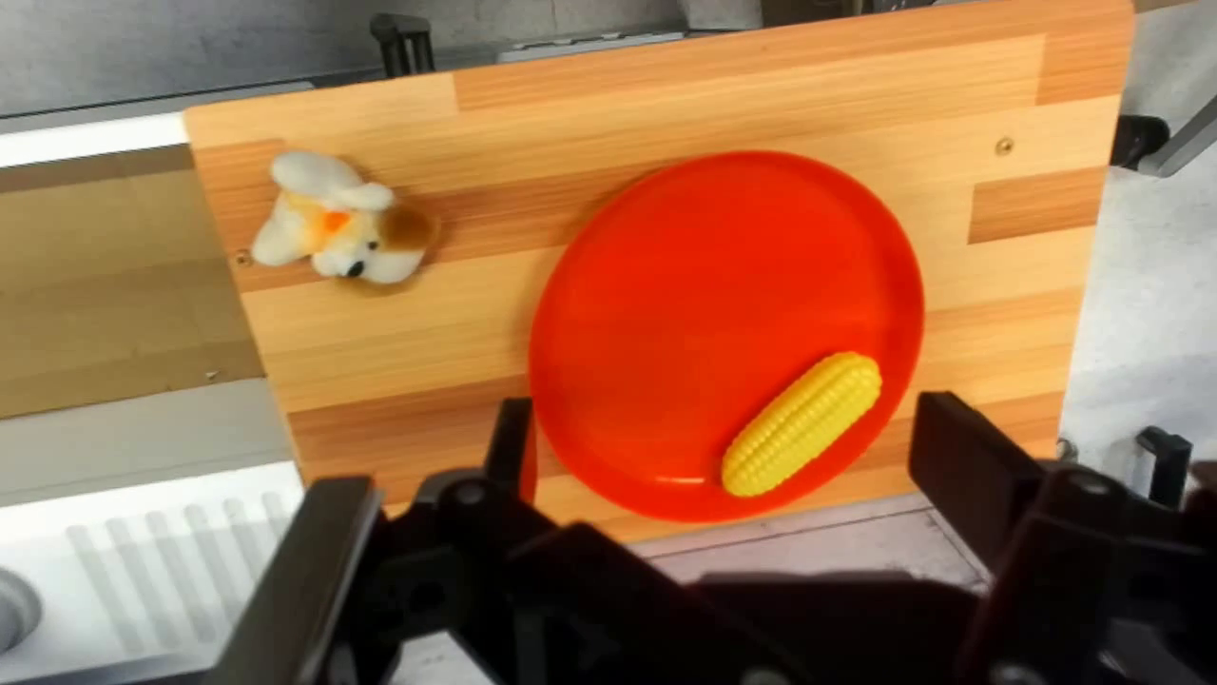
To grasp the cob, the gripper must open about 3.8 centimetres.
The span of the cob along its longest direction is 9.7 centimetres.
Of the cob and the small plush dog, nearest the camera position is the small plush dog.
